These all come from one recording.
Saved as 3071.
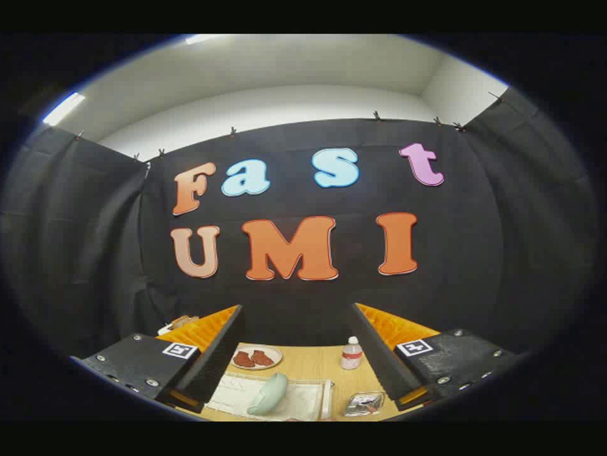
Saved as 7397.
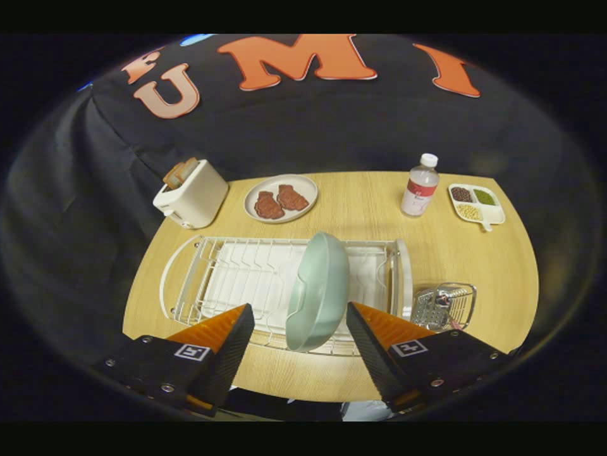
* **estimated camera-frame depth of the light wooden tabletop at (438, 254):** 352 mm
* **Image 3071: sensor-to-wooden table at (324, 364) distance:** 590 mm
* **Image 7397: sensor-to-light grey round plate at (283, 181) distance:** 562 mm
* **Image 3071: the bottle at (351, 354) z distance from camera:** 549 mm
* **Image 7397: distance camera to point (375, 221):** 431 mm
